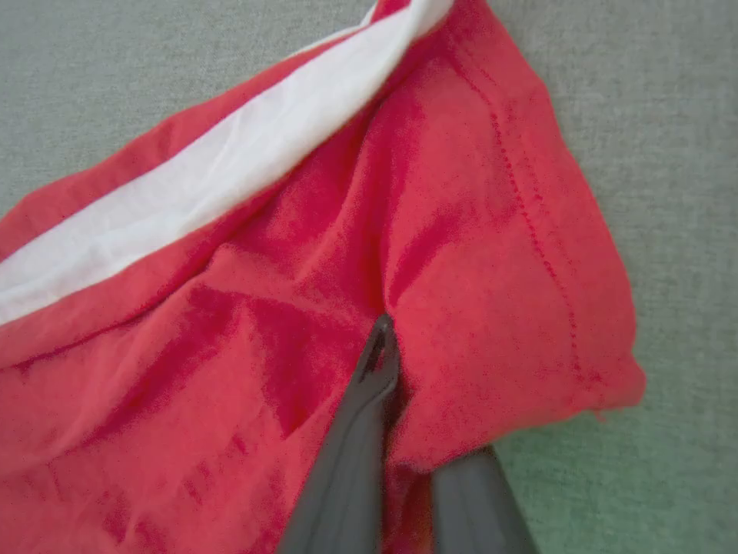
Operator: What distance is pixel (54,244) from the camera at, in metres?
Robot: 0.157
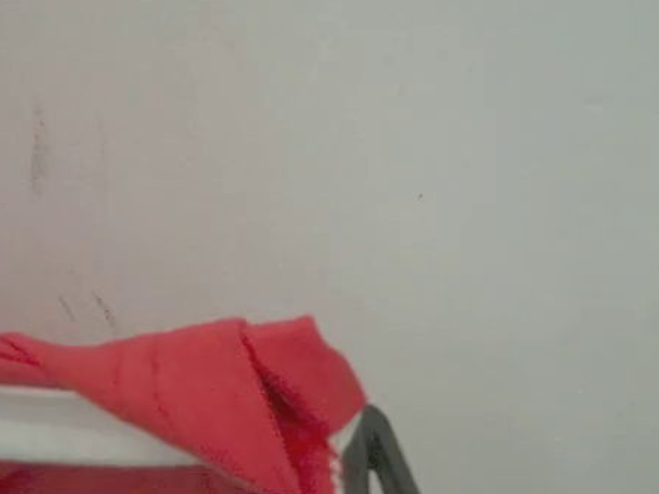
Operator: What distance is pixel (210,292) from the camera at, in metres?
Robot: 0.251
